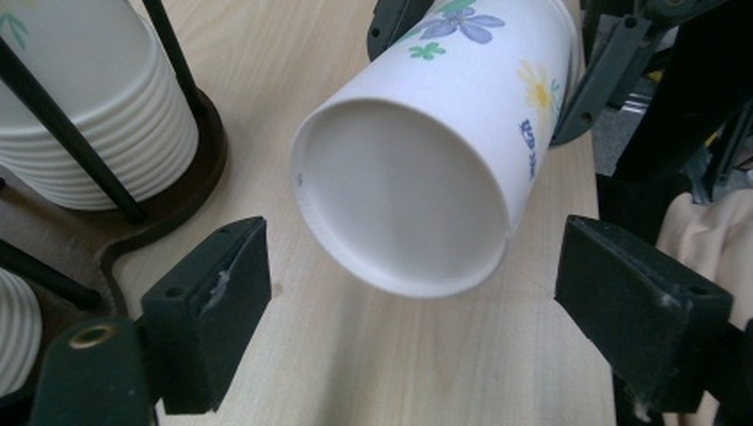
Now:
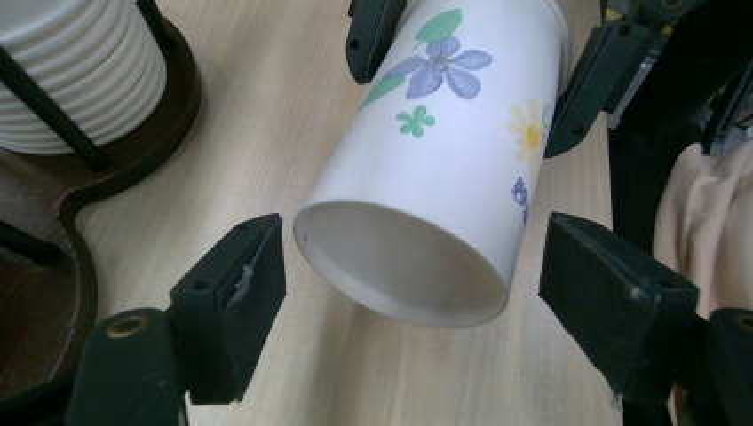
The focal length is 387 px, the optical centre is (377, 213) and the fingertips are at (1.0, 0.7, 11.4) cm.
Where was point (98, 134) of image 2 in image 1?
[139, 192]
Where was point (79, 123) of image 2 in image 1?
[124, 183]
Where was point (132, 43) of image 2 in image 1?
[173, 116]
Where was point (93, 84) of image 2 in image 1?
[140, 151]
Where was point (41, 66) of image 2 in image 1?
[102, 140]
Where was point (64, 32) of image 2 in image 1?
[122, 114]
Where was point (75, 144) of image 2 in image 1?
[120, 202]
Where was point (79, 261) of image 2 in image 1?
[115, 307]
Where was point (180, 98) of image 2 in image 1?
[209, 160]
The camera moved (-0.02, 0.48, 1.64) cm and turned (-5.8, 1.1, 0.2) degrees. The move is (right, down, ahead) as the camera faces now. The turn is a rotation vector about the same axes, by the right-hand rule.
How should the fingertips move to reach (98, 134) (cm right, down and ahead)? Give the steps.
Match in image 1: (139, 192)
Lens distortion: small
With the camera's turn undone = (139, 192) rotated by (5.8, -1.1, -0.2) degrees = (126, 153)
Parallax in x = 126 - 98 = 28 px
Pixels from centre = 126 - 377 = -251 px
Depth = (focal length × move right - pixels from centre × move ahead) / parallax = (387 × (-0.02) - (-251) × 1.64) / 28 = (-7.74 - (-411.64)) / 28 = 403.9 / 28 = 14.4 cm
Right of the camera = (x - centre x) × depth / focal length = (98 - 377) × 14.4 / 387 = -10.4 cm
Down from the camera = (y - centre y) × depth / focal length = (134 - 213) × 14.4 / 387 = -2.9 cm
From the fingertips = (right, down, depth) - fingertips = (-10.4, -2.9, 14.4) - (1.0, 0.7, 11.4) = (-11.4, -3.6, 3.0) cm
Between the fingers? no
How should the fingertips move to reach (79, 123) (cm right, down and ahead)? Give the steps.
Match in image 1: (124, 183)
Lens distortion: small
With the camera's turn undone = (124, 183) rotated by (5.8, -1.1, -0.2) degrees = (110, 143)
Parallax in x = 110 - 79 = 31 px
Pixels from centre = 110 - 377 = -267 px
Depth = (focal length × move right - pixels from centre × move ahead) / parallax = (387 × (-0.02) - (-267) × 1.64) / 31 = (-7.74 - (-437.88)) / 31 = 430.14 / 31 = 13.9 cm
Right of the camera = (x - centre x) × depth / focal length = (79 - 377) × 13.9 / 387 = -10.7 cm
Down from the camera = (y - centre y) × depth / focal length = (123 - 213) × 13.9 / 387 = -3.2 cm
From the fingertips = (right, down, depth) - fingertips = (-10.7, -3.2, 13.9) - (1.0, 0.7, 11.4) = (-11.7, -3.9, 2.5) cm
Between the fingers? no
